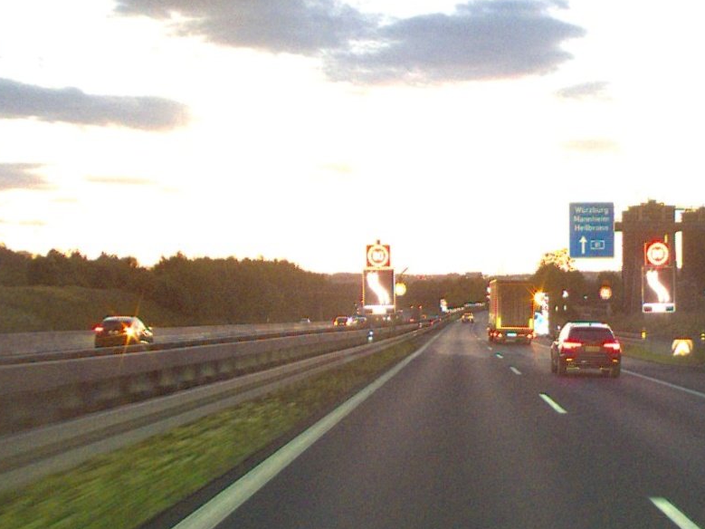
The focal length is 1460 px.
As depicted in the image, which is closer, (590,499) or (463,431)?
(590,499)

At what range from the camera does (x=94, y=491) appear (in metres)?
11.0

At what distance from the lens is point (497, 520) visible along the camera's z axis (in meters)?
11.1

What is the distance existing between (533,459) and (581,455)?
95cm

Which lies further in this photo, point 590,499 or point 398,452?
point 398,452

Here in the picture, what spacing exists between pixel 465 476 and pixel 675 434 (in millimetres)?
6215

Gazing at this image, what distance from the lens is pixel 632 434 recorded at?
19275 millimetres

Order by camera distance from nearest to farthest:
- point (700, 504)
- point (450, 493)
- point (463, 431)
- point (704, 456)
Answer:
point (700, 504) → point (450, 493) → point (704, 456) → point (463, 431)

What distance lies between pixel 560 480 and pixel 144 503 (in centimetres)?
403

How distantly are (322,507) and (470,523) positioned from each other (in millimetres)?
1504

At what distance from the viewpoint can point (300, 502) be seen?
12212 millimetres

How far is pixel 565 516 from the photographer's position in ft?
37.0

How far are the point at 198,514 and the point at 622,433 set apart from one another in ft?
30.2

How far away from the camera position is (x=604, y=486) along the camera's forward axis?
1329 centimetres

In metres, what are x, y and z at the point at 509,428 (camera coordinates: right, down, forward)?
(2.18, 2.17, 20.25)

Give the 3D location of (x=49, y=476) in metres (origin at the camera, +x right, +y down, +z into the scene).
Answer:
(-2.03, 1.36, 10.06)

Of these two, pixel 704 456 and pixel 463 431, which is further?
pixel 463 431

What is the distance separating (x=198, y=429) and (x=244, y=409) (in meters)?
3.81

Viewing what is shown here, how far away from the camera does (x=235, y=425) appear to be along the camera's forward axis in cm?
1846

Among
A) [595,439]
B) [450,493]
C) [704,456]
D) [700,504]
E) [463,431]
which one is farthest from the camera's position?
[463,431]

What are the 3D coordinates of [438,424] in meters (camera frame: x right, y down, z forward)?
(1.25, 2.20, 21.11)

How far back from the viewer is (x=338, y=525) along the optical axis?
1066cm

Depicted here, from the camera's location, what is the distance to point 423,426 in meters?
20.8
